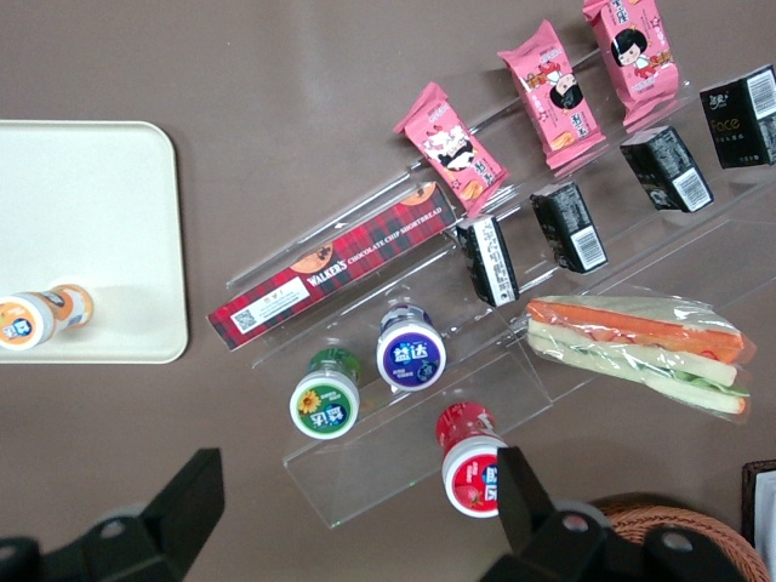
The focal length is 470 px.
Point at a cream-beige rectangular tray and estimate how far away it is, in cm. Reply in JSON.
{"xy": [87, 187], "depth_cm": 50.3}
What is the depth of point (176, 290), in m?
0.525
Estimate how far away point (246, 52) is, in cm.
48.2
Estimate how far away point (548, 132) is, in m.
0.440
